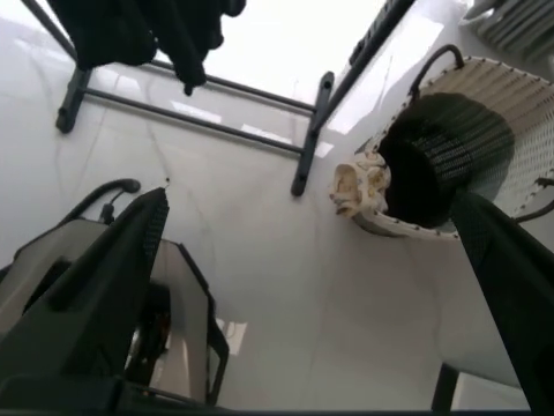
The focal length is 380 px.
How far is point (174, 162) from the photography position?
113.0 cm

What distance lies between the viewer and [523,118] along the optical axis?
0.911 metres

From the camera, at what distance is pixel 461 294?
1215 mm

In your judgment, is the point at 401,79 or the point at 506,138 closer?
the point at 506,138

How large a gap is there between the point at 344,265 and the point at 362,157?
52.9 cm

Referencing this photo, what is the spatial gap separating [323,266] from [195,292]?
1.437ft

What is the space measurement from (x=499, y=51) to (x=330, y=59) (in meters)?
0.599

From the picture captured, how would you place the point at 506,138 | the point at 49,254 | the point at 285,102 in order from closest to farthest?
the point at 49,254
the point at 506,138
the point at 285,102

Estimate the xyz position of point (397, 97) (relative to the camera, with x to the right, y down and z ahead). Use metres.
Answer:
(0.397, -0.364, 1.235)

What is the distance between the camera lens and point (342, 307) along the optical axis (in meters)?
1.166

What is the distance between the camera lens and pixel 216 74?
1.164 metres

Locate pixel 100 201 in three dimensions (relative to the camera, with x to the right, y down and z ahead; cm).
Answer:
(-51.3, -1.9, 109.2)

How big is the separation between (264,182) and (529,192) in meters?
0.686

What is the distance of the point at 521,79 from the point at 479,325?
2.573ft

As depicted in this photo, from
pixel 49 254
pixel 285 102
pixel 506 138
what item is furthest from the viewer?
pixel 285 102

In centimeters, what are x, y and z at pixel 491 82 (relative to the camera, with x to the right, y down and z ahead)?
(48.9, -28.7, 85.1)

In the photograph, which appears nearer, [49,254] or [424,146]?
[49,254]

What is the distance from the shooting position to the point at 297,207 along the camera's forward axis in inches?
46.05

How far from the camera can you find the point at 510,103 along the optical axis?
89.7 cm

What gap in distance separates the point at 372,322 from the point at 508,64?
3.267ft

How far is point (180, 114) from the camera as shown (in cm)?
112.3

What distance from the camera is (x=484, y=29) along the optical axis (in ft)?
4.100

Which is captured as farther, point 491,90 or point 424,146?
point 424,146
